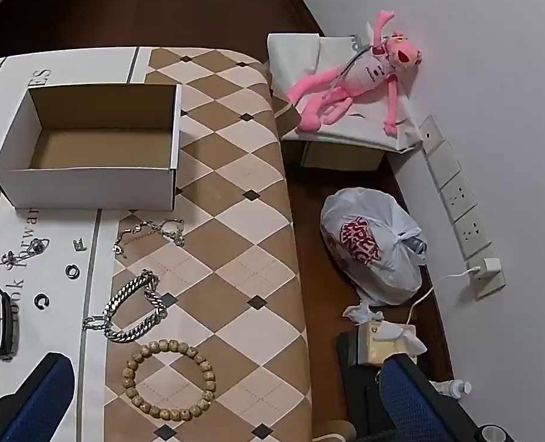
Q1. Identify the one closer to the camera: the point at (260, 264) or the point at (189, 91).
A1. The point at (260, 264).

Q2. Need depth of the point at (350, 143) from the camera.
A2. About 0.860m.

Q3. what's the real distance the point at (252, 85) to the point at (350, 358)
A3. About 0.601m.

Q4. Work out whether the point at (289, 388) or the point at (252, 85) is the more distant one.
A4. The point at (252, 85).

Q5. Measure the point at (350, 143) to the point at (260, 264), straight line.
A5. About 0.590m.

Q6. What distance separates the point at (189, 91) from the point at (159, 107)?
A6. About 0.089m.

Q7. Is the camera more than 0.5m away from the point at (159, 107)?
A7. No.

